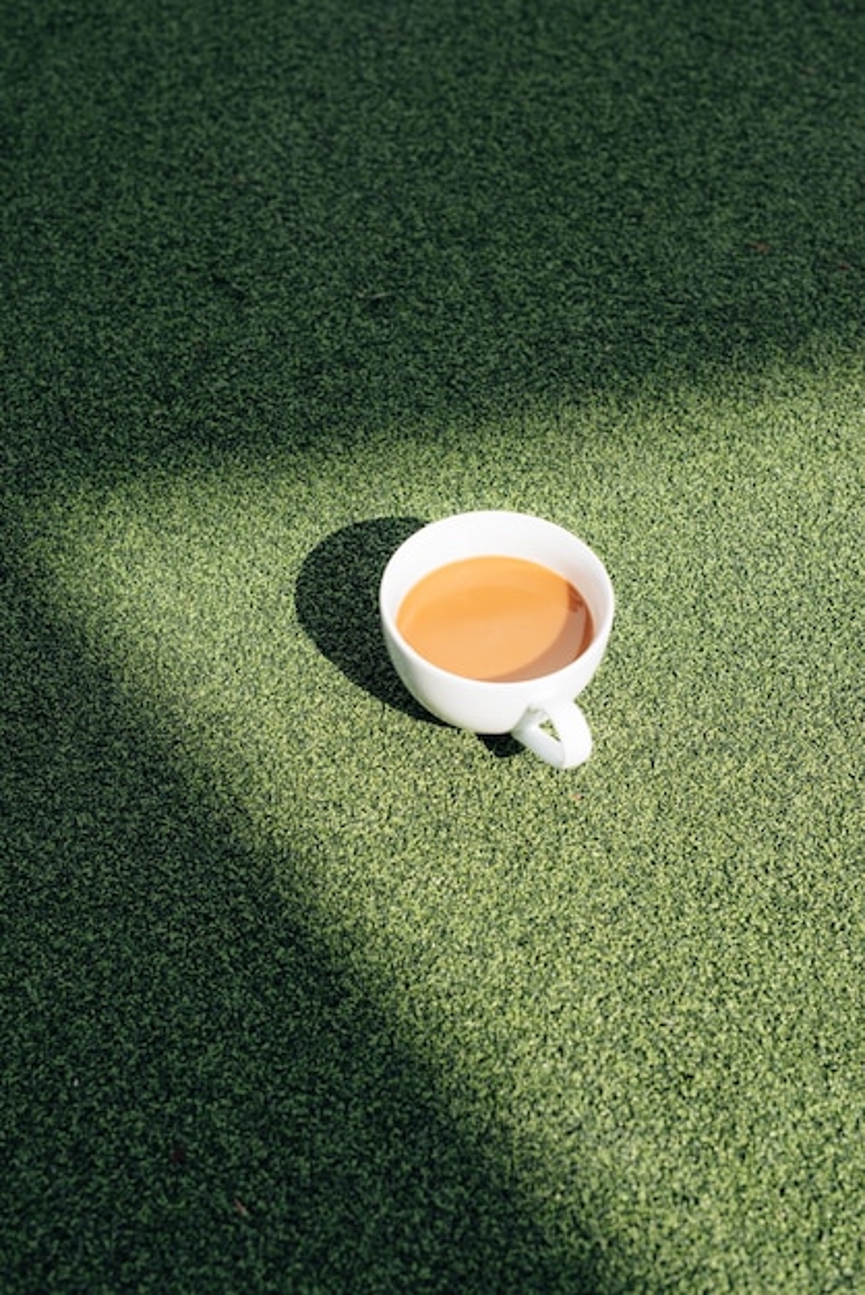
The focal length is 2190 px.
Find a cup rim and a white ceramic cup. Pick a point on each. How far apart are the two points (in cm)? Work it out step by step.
Cup rim: pixel (503, 681), depth ≈ 92.9 cm
White ceramic cup: pixel (501, 698), depth ≈ 91.0 cm
Gap across the image ≈ 0.7 cm
Depth gap = 92.9 - 91.0 = 1.9 cm
Distance = sqrt(gap across the image^2 + depth gap^2) = sqrt(0.7^2 + 1.9^2) = 2.0 cm
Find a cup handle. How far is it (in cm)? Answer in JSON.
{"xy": [565, 735], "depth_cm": 91.5}
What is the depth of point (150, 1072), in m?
0.89
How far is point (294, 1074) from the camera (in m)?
0.89
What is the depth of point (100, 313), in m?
1.18
